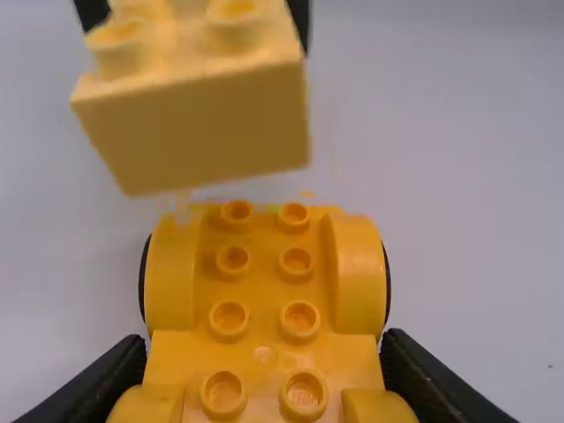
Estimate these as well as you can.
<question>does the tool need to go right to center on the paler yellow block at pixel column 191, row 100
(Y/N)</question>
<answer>N</answer>
